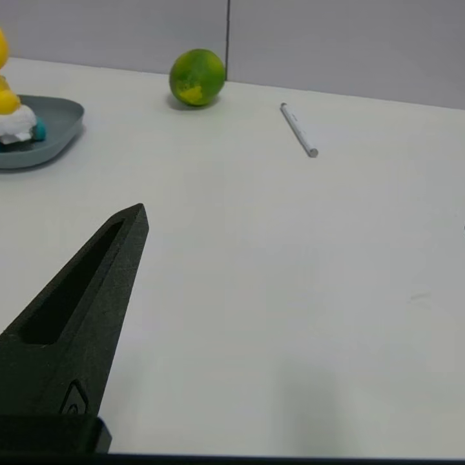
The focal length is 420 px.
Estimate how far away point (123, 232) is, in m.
0.104
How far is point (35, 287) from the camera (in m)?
0.268
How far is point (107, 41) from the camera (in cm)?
59.9
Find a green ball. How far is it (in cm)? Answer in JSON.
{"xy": [198, 72], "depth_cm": 49.2}
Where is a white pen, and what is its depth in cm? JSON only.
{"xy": [310, 149], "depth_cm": 45.0}
